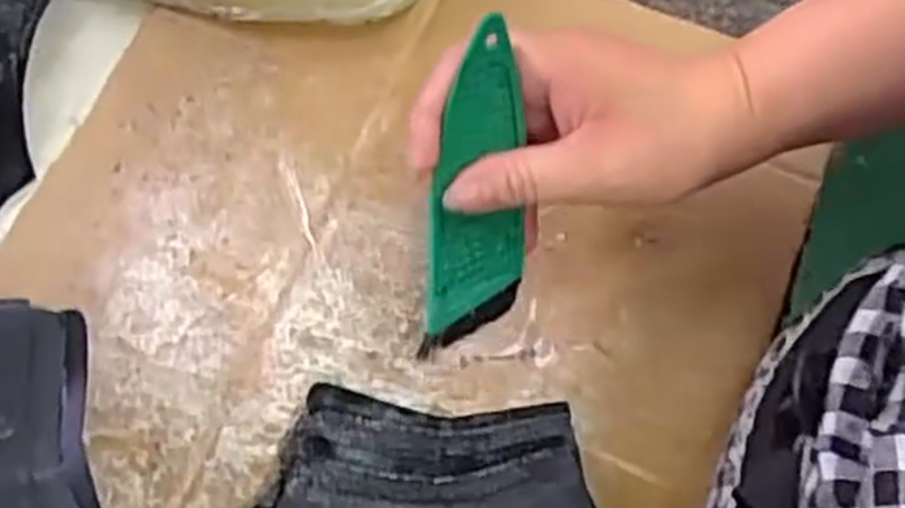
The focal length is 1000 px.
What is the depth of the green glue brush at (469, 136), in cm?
38.2
